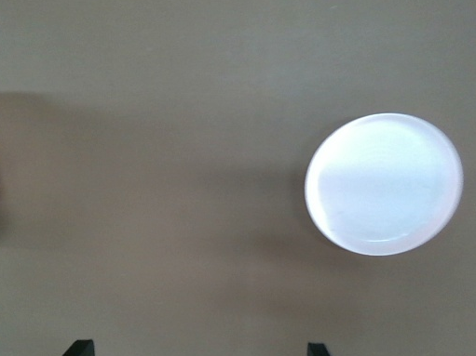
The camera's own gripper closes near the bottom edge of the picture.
the plate at [384, 184] forward distance from tips along the gripper's pointing direction: 31.3 cm
jaw alignment to the plate at [384, 184]: 21.8 cm to the right, then 7.0 cm up
